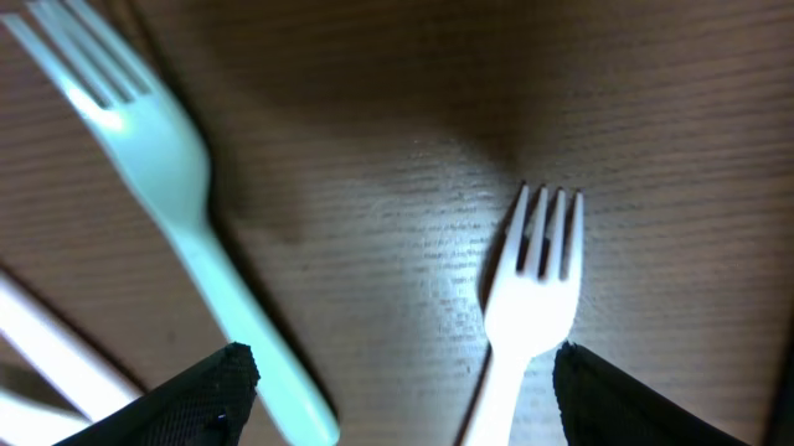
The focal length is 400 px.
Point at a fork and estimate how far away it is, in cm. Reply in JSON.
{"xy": [534, 299], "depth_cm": 11.8}
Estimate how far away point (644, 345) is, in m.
0.133
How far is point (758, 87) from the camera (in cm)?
9.8
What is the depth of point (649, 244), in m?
0.118
